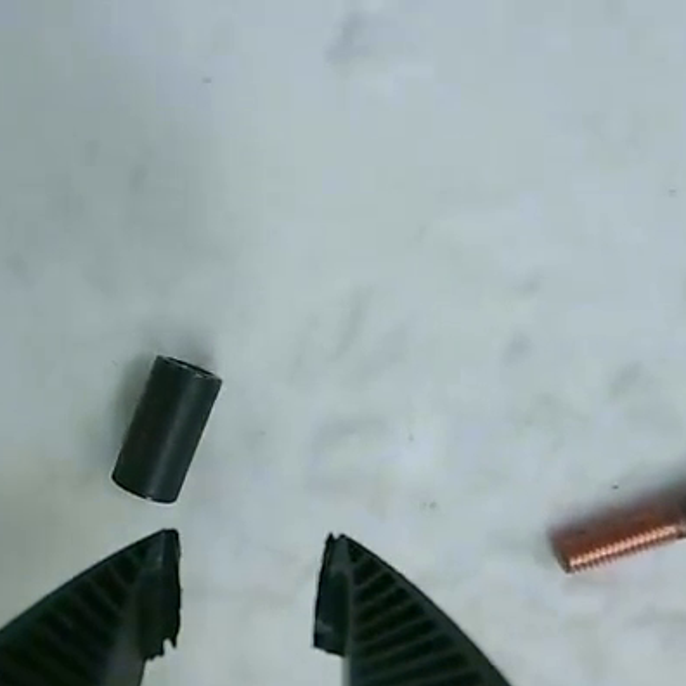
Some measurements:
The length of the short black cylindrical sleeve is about 3 cm.
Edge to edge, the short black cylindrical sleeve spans 2 cm.
